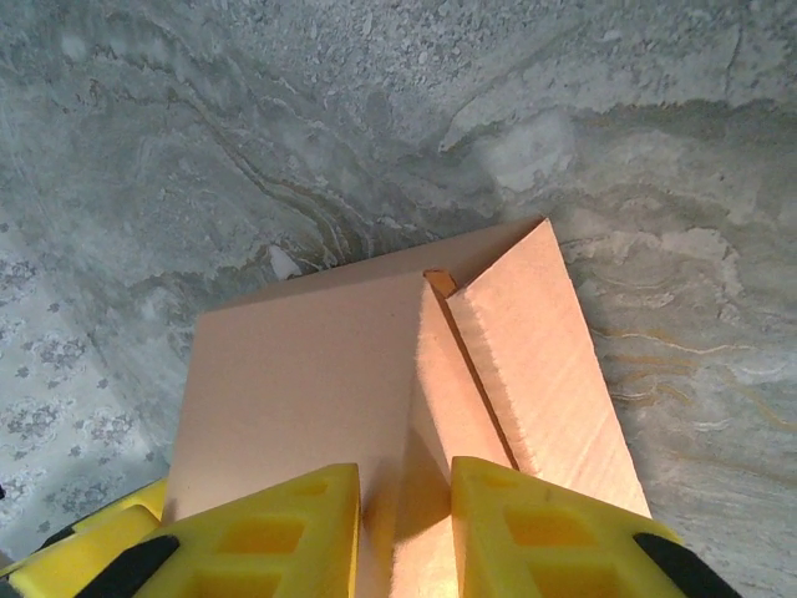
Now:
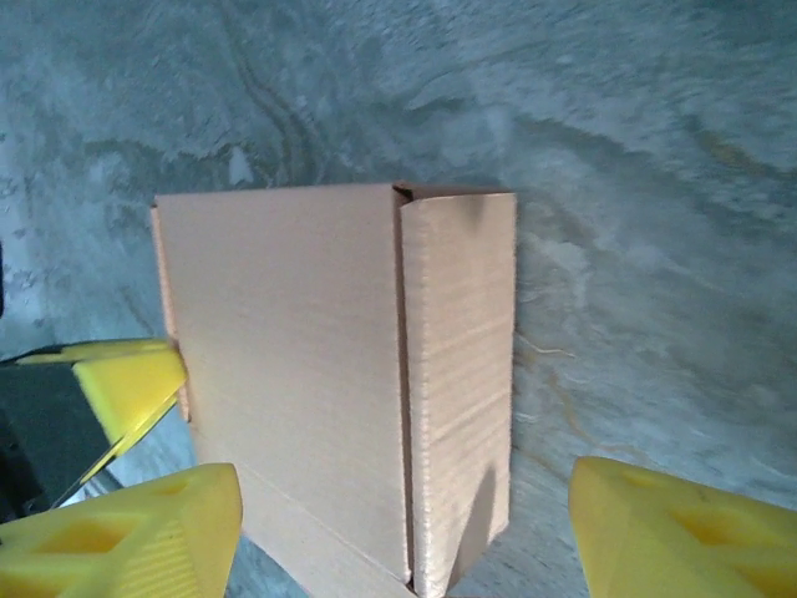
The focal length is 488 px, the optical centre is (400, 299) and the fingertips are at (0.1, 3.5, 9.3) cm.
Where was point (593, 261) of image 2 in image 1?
[733, 239]
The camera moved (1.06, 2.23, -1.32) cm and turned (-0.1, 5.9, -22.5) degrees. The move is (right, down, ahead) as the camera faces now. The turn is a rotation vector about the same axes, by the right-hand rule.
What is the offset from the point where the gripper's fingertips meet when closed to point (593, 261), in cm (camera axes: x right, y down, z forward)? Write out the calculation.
In image 1: (733, 239)
Lens distortion: small
With the camera's turn undone = (733, 239) rotated by (0.1, -5.9, 22.5) degrees = (663, 356)
Disparity in y = 356 - 261 = 95 px
Pixels from centre = 356 - 299 = 57 px
Depth = (focal length × move down - pixels from centre × move ahead) / disparity = (488 × 2.23 - 57 × (-1.32)) / 95 = (1088.24 - (-75.24)) / 95 = 1163.48 / 95 = 12.2 cm
Right of the camera = (x - centre x) × depth / focal length = (593 - 400) × 12.2 / 488 = 4.8 cm
Down from the camera = (y - centre y) × depth / focal length = (261 - 299) × 12.2 / 488 = -0.9 cm
Offset = (right, down, depth) - fingertips = (4.8, -0.9, 12.2) - (0.1, 3.5, 9.3) = (4.7, -4.4, 2.9) cm
Would closing now pinch that exact spot? no
